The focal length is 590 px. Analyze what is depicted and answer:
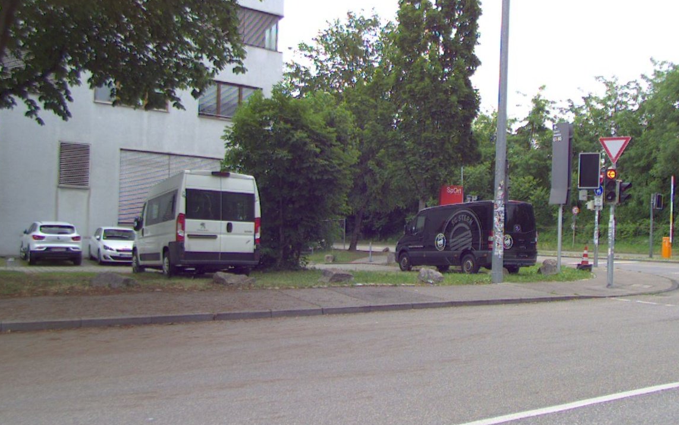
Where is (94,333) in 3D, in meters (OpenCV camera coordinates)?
(-3.30, 1.58, 7.97)

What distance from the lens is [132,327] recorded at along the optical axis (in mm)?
8523

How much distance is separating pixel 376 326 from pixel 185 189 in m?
6.56

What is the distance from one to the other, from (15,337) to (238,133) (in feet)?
38.0

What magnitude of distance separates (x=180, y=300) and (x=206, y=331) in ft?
6.36

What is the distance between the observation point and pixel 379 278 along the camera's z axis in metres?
14.4

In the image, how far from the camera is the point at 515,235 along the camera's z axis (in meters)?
18.0

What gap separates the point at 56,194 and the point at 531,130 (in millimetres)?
45703

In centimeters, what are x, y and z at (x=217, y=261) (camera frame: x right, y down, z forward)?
(-285, 110, 1384)

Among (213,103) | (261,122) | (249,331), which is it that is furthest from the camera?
(213,103)

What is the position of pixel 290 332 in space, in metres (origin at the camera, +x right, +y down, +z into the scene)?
(-0.69, 1.63, 8.27)

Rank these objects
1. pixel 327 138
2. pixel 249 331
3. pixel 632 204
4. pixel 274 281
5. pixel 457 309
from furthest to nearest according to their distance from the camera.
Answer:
pixel 632 204, pixel 327 138, pixel 274 281, pixel 457 309, pixel 249 331

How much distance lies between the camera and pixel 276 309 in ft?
33.5

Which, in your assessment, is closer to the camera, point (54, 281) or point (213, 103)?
point (54, 281)

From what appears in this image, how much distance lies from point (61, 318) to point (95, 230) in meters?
20.1

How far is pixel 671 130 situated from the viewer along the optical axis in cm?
3814

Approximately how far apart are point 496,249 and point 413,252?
17.5 feet

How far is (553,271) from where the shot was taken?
697 inches

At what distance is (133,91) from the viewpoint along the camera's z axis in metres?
15.8

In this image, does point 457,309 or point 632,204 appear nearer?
point 457,309

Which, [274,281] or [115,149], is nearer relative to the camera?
[274,281]

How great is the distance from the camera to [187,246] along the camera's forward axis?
1338cm

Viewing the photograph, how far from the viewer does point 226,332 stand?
27.1 ft
